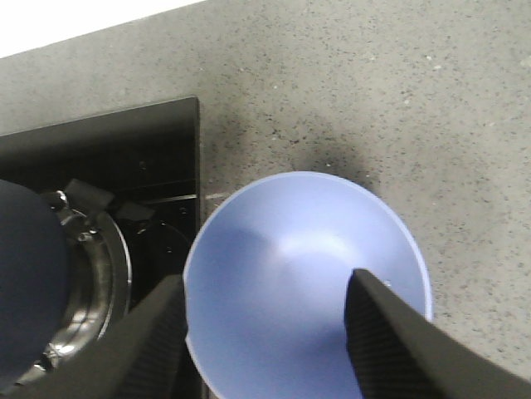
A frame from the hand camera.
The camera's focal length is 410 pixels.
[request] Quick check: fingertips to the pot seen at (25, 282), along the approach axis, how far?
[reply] 0.124 m
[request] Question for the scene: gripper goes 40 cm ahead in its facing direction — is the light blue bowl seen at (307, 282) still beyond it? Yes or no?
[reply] no
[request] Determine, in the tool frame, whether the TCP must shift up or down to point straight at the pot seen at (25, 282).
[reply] down
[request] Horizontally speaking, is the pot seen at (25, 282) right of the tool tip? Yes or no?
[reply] no
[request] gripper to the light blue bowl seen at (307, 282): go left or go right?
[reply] right
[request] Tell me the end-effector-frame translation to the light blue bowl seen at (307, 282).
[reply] right by 0.030 m / down by 0.098 m / forward by 0.160 m
